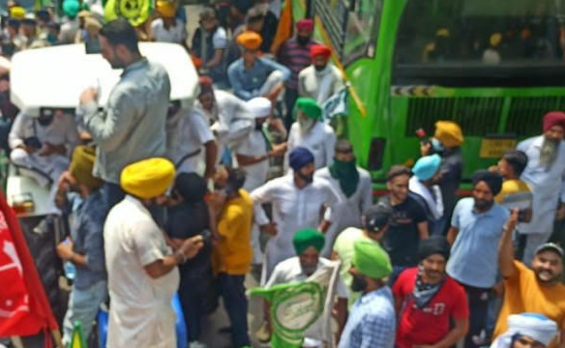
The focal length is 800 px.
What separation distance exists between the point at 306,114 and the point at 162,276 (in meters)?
2.70

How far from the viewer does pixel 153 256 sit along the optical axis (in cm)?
462

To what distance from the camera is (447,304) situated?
4981 millimetres

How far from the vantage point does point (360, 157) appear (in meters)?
7.80

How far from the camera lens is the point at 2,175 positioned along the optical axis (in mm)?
7425

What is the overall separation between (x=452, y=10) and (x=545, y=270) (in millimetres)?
3141

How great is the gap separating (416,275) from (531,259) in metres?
2.55

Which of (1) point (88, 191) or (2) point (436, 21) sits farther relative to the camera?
(2) point (436, 21)

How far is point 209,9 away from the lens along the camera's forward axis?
38.6 ft

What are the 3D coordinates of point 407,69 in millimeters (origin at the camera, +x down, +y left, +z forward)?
(-959, -1141, 7468)

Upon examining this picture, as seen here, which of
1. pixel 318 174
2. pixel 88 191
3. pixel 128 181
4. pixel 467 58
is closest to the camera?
pixel 128 181

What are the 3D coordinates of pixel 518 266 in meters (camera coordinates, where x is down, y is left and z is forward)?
(0.61, -1.54, 5.36)

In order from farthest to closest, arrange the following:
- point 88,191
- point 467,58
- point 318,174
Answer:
point 467,58, point 318,174, point 88,191

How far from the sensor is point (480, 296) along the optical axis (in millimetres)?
6081

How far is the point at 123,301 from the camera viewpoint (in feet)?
15.7

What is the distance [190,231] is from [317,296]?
1177 millimetres

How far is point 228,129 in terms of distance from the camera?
7.19 meters

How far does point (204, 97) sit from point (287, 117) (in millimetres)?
3069

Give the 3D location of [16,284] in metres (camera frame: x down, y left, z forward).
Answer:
(0.54, 1.28, 3.79)

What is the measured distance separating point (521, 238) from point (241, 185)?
2942 mm

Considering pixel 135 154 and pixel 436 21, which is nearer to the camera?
pixel 135 154

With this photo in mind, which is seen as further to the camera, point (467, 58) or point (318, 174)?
point (467, 58)

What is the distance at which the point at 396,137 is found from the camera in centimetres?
757
